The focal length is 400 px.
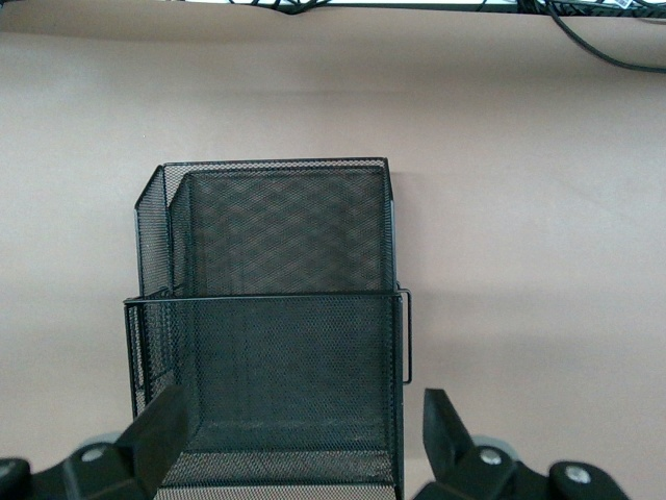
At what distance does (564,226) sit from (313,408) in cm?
38.8

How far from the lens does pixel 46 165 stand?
0.504 m

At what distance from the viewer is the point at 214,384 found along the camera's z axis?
51.0cm

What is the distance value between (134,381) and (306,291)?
0.705ft

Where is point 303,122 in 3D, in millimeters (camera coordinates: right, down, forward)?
(-40, -159, 496)

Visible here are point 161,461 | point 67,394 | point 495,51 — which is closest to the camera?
point 161,461

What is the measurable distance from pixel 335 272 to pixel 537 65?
35.4cm

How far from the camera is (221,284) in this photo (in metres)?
0.510

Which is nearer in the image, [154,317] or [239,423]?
[154,317]

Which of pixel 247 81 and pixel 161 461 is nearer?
pixel 161 461

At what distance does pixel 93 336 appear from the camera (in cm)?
51.7

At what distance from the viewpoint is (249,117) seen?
0.497 metres

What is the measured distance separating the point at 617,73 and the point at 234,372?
0.600 m

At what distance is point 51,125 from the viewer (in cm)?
50.1

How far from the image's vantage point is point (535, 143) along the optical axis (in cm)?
49.3

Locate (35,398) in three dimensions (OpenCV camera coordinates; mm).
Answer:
(-393, 192, 522)

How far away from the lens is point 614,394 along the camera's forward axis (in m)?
0.509
